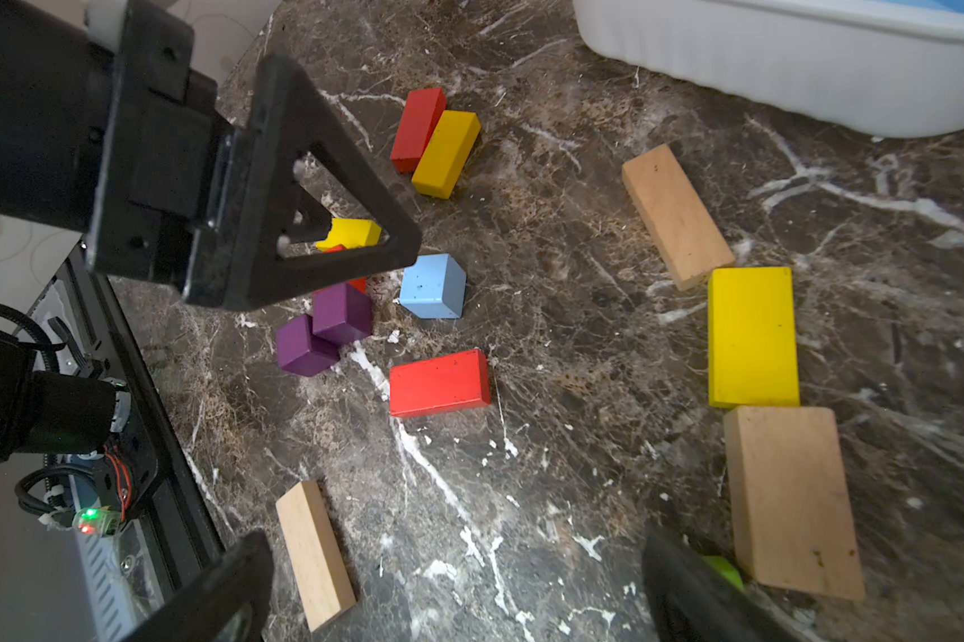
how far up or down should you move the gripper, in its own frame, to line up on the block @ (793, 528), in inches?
You'd move 1.2 in down.
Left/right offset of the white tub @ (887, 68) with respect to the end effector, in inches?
6.7 in right, more or less.
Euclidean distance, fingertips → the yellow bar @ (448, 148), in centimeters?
The gap is 25.1 cm.
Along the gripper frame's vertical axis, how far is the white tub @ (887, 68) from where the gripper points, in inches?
Move the gripper 4.3 in up.
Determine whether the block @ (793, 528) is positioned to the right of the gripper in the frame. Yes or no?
Yes
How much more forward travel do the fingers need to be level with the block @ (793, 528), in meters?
Around 0.030 m forward.
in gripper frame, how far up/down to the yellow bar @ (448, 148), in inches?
Move the gripper 3.1 in up.
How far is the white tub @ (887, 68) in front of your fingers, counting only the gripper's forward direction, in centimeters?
About 11.8 cm.
